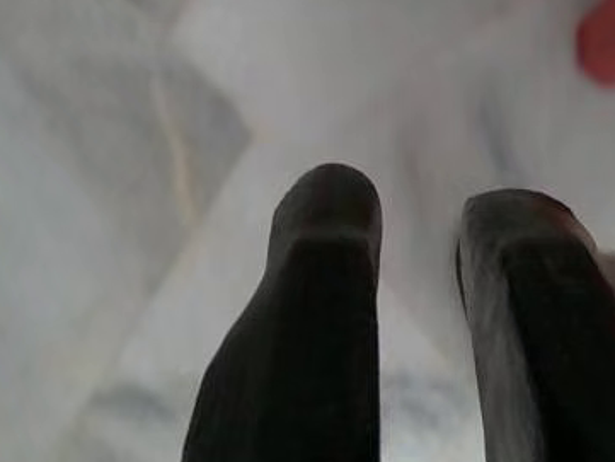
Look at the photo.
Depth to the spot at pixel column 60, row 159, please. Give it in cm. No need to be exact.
71 cm
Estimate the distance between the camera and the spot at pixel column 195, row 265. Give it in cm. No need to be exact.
70 cm
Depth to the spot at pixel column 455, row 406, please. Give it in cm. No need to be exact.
67 cm
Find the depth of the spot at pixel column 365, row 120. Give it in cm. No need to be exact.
64 cm
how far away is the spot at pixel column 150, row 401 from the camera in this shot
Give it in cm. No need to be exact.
73 cm
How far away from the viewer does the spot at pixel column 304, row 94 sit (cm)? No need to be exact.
65 cm
